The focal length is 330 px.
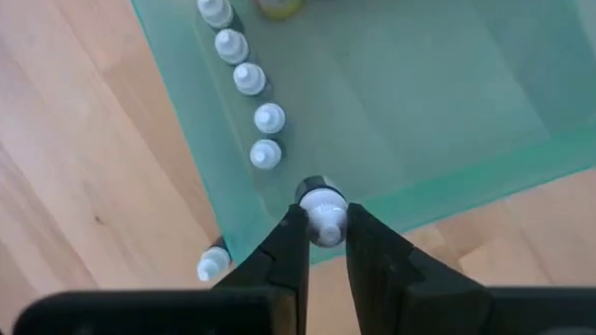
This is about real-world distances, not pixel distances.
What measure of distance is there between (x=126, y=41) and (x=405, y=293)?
0.242 metres

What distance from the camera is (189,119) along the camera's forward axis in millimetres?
229

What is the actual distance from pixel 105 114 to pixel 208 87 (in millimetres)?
77

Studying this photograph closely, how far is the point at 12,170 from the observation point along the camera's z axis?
0.244m

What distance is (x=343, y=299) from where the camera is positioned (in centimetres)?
23.0

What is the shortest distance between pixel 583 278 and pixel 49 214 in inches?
14.68

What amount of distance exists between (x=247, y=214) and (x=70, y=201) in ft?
0.431

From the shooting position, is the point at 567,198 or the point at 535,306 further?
the point at 567,198

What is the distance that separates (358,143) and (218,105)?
97 millimetres

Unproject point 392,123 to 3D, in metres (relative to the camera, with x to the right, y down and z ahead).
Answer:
(0.062, -0.029, 0.216)

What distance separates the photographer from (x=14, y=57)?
0.236 m

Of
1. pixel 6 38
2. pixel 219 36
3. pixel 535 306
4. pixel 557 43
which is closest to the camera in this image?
pixel 535 306

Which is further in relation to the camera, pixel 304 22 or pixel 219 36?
pixel 304 22

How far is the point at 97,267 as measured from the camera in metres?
0.245

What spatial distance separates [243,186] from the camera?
0.752ft

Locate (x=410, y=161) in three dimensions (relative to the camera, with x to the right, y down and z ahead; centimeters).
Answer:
(7.4, -0.4, 21.7)

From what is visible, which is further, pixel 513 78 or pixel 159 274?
pixel 159 274

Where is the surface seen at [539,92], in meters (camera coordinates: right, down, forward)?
(0.152, -0.047, 0.206)

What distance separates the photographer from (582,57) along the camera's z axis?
202 millimetres

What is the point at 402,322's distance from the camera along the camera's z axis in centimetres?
6.3

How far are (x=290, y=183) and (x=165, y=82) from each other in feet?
0.359

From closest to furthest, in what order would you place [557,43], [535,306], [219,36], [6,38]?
[535,306] < [219,36] < [557,43] < [6,38]

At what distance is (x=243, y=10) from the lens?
0.717ft
